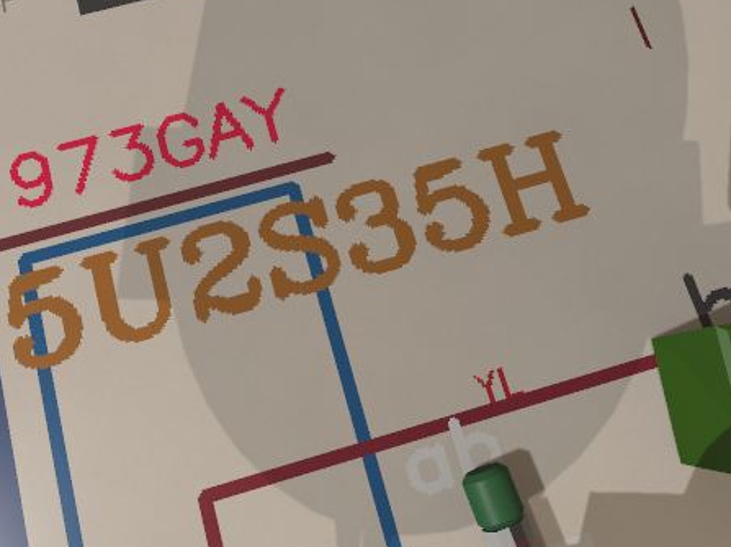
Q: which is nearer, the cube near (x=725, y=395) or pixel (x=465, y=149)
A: cube near (x=725, y=395)
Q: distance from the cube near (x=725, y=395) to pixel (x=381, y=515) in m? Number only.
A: 0.056
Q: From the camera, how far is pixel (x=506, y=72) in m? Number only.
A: 0.118
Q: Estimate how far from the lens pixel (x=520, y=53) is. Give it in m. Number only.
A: 0.119
